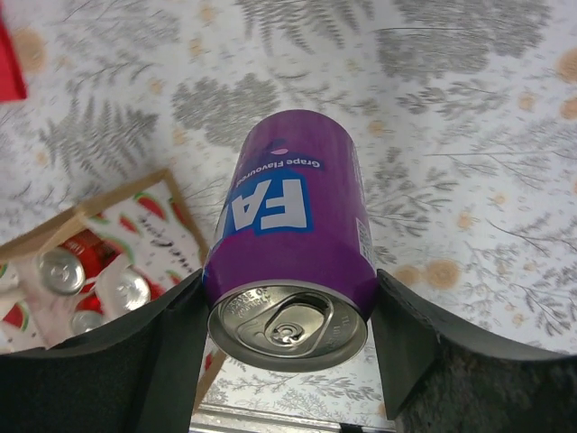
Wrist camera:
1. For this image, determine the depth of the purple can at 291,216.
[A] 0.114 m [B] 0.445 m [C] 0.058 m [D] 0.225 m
[A] 0.114 m
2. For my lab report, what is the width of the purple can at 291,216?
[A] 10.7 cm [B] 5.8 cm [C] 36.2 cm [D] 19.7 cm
[B] 5.8 cm
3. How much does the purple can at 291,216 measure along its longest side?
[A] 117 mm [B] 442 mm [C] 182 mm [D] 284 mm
[A] 117 mm
